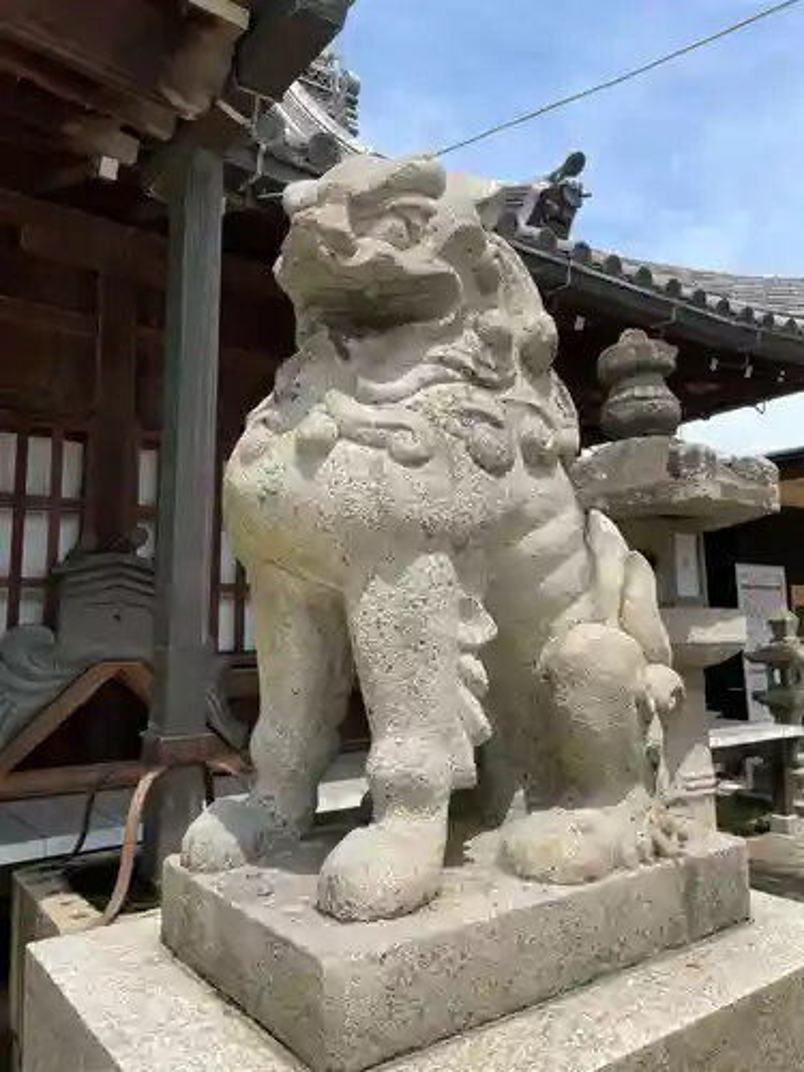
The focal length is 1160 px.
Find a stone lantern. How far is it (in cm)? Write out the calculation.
Location: (672, 532)
Edges: (642, 331), (715, 824)
Apparent size = √((715 - 642)² + (824 - 331)²) = 498 px
Physical size ≈ 144.1 cm
Depth = focal length × physical size / apparent size = 1160 × 144.1 / 498 = 335.7 cm
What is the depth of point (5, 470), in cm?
406.0
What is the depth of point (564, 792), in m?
2.038
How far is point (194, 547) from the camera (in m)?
3.062
